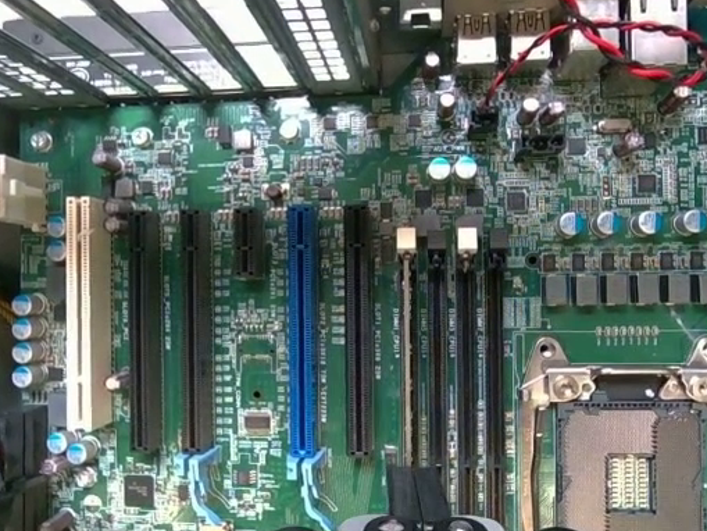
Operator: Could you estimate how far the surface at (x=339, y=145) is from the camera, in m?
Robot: 0.207 m
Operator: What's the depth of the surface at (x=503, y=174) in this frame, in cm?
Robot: 19.9 cm
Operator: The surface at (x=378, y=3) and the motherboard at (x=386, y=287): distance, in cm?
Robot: 9.6 cm
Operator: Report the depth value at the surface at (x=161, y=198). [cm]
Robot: 21.5 cm
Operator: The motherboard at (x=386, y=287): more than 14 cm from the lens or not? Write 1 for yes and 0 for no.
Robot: 1
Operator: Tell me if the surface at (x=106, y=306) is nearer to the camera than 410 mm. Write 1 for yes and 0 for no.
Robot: 1
